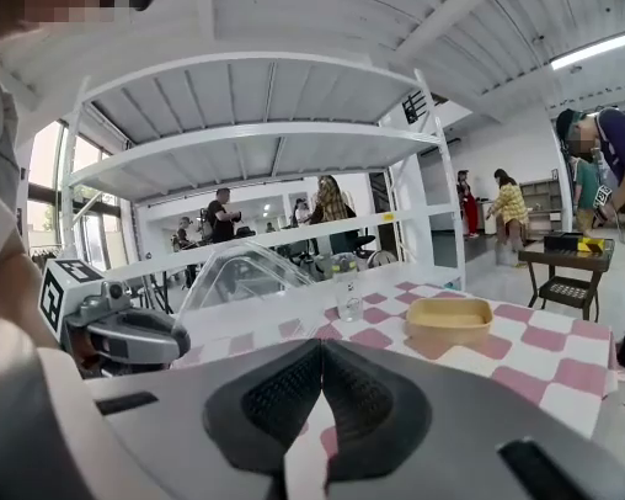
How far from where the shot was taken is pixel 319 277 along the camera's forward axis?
258.1cm

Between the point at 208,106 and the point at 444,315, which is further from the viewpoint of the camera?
the point at 208,106

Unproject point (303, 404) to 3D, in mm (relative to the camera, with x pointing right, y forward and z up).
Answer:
(-5, 82, -81)

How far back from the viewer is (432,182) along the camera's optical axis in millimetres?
4203

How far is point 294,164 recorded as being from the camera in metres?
1.08

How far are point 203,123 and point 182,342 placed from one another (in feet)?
4.57

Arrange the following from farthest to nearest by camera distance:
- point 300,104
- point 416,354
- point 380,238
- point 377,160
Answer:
point 380,238 → point 377,160 → point 300,104 → point 416,354

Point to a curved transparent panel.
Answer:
(240,275)

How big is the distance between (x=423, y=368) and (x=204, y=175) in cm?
121.5

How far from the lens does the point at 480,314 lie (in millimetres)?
299

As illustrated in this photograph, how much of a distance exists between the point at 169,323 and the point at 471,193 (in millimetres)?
5379

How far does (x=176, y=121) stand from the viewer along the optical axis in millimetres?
882

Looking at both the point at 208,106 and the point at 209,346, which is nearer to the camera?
the point at 209,346

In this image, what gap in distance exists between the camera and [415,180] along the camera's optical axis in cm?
138.8

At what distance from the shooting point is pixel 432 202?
4.36 m

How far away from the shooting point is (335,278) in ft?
1.49

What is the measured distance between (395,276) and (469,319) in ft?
2.94

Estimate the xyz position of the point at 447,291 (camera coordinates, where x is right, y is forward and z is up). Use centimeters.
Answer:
(40.4, 47.7, -12.5)
